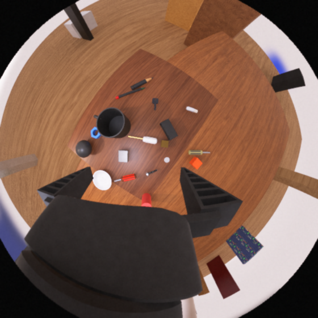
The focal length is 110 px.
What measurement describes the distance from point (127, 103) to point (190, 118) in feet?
0.819

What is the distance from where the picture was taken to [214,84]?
38.0cm

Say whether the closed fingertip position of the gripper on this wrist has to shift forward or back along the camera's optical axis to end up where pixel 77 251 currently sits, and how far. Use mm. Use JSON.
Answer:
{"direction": "back", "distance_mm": 97}

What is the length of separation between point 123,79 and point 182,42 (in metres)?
1.616

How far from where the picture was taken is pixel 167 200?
44.8 cm

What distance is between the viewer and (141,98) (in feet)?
1.205

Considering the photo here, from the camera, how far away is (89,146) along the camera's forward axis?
33.7cm

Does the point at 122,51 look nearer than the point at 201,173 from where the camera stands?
No

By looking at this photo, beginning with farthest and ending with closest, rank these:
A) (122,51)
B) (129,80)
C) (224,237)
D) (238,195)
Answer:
(122,51) > (224,237) > (238,195) > (129,80)

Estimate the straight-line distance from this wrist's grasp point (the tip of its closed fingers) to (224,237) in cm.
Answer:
87.3

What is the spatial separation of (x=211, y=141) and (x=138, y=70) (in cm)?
42.2

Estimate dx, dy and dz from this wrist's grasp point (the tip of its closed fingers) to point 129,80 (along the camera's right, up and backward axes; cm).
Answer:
(-8.6, 32.4, -23.3)

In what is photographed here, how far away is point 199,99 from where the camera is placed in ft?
1.268

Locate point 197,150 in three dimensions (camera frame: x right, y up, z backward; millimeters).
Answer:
(149, 34, -411)

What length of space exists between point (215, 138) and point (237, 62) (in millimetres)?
548

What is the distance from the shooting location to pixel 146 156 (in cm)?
40.7

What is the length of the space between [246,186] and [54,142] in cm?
210.3

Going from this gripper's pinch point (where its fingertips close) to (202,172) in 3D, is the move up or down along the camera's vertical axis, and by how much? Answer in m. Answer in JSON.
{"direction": "down", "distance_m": 0.043}

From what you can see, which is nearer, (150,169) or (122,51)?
(150,169)

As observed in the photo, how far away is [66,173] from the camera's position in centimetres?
113.7

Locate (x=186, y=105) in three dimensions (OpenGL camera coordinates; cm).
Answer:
(10.8, 21.0, -38.7)

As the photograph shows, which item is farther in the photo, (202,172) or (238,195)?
(238,195)

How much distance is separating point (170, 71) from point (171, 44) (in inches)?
55.77

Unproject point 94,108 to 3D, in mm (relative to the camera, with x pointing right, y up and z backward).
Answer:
(-255, 201, -354)

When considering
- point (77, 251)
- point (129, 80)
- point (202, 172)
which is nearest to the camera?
point (77, 251)

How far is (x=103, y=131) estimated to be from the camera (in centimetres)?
31.8

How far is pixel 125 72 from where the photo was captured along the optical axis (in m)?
0.339
